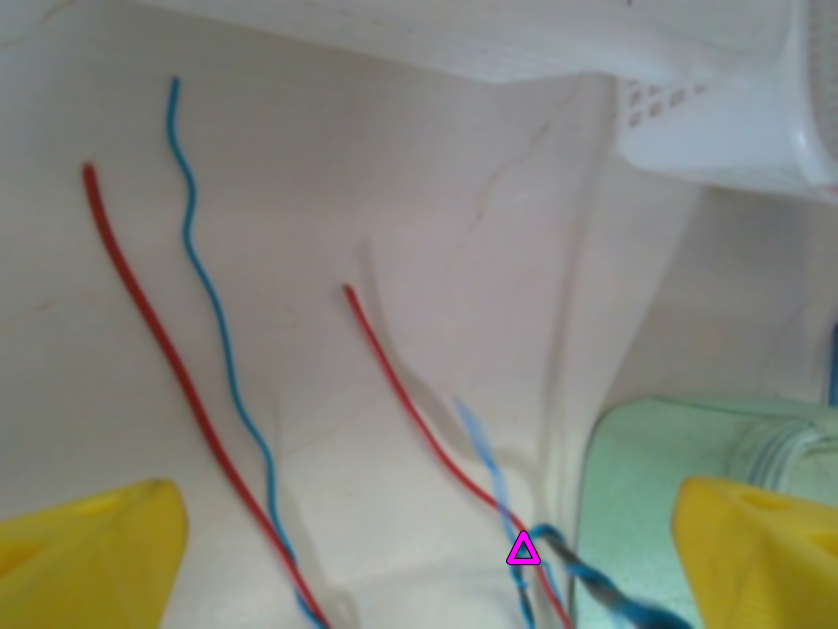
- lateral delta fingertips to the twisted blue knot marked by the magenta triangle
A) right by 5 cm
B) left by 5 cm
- A
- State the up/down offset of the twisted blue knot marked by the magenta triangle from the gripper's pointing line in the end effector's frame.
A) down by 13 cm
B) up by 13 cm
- A
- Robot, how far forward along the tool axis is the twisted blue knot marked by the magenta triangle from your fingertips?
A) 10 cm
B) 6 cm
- A
